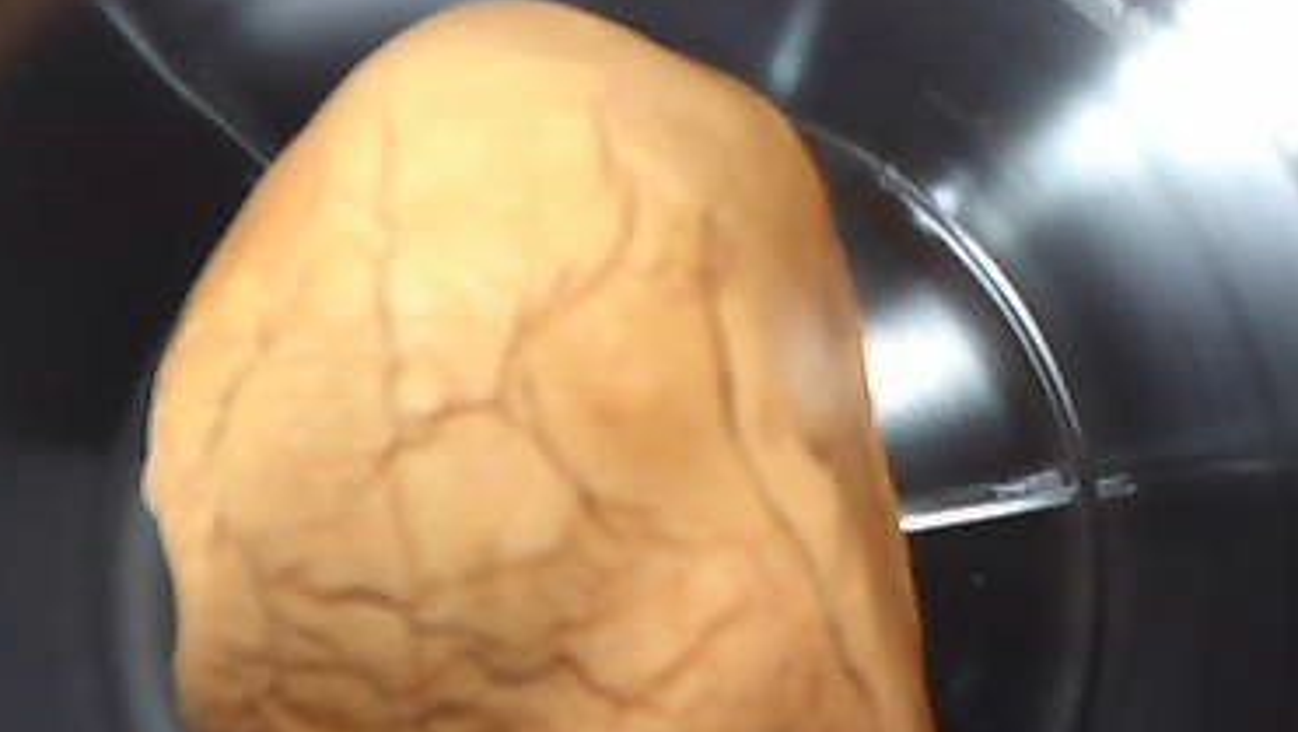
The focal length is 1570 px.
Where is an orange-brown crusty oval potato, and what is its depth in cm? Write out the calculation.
Pixel: (551, 670)
Edge pixels: (178, 683), (903, 564)
Span in the image = √((903 - 178)² + (683 - 564)²) = 735 px
Real span ≈ 4.7 cm
Distance from the camera = focal length × real span / span in the image = 1570 × 4.7 / 735 = 10.0 cm
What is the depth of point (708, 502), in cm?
9.6
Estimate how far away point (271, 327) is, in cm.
9.8
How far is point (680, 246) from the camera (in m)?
0.099
